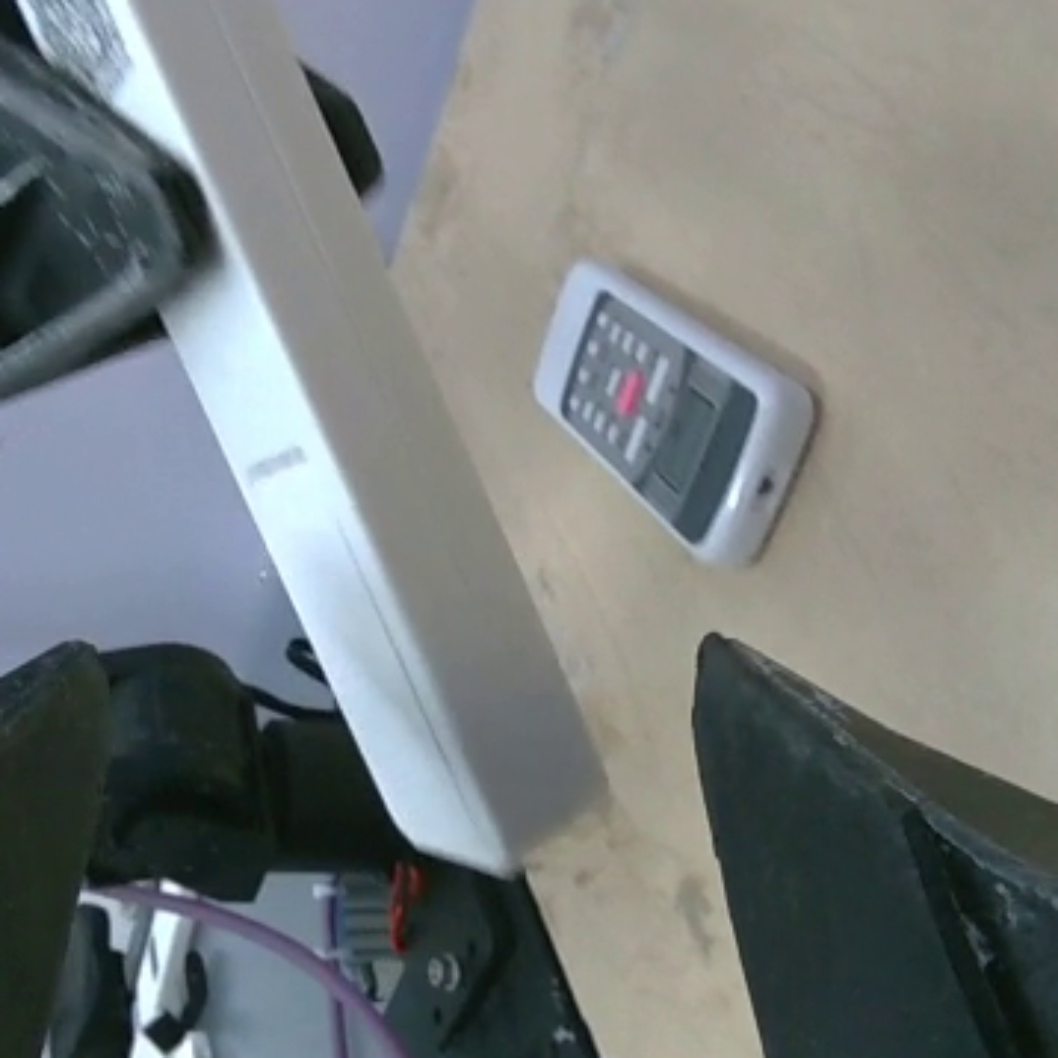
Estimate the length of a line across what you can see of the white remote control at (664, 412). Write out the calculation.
True size ~ 5.2 cm
Endpoints: (623, 481), (714, 332)
Size in the image = sqrt((714 - 623)**2 + (481 - 332)**2) = 175 px
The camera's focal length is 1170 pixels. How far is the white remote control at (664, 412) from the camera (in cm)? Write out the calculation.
Depth = focal length * true size / size in the image = 1170 * 5.2 / 175 = 34.8 cm
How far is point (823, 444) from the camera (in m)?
0.30
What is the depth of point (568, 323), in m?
0.40
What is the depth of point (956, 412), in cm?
25.9
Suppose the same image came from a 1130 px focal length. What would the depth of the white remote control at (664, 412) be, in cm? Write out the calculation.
Depth = focal length * true size / size in the image = 1130 * 5.2 / 175 = 33.6 cm
